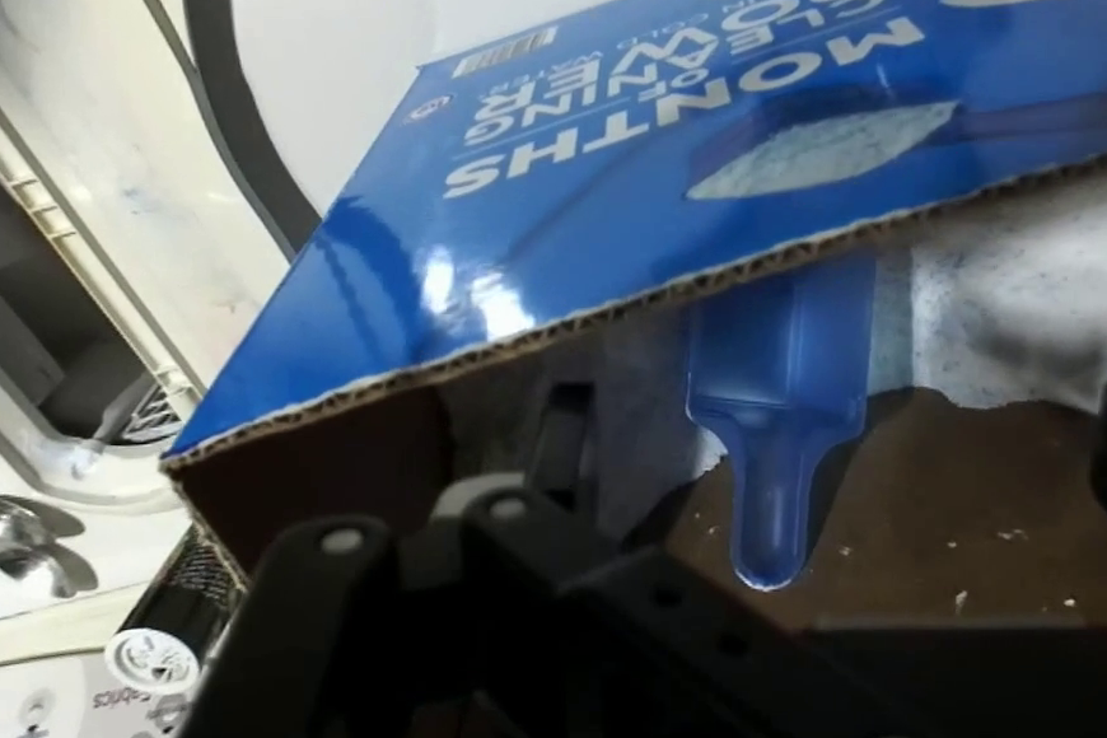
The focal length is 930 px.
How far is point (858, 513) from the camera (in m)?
0.308
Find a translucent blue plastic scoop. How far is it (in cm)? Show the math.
Position in the image: (780, 330)
Edge pixels: (688, 412), (863, 424)
Size in pixels = sqrt((863 - 688)^2 + (424 - 412)^2) = 175 px
Actual size ≈ 5.7 cm
Depth = focal length * actual size / size in pixels = 930 * 5.7 / 175 = 30.3 cm
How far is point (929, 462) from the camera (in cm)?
31.7
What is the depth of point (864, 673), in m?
0.088
